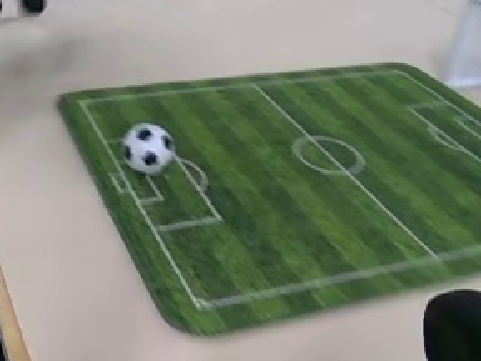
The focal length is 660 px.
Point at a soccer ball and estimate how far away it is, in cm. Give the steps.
Position in the image: (148, 145)
Edge pixels: (130, 131), (165, 166)
Apparent size = √((165 − 130)² + (166 − 131)²) = 49 px
True size ≈ 2.2 cm
Depth = focal length × true size ÷ apparent size = 660 × 2.2 ÷ 49 = 29.6 cm
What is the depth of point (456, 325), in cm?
8.9
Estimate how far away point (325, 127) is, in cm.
34.8
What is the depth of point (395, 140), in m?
0.340
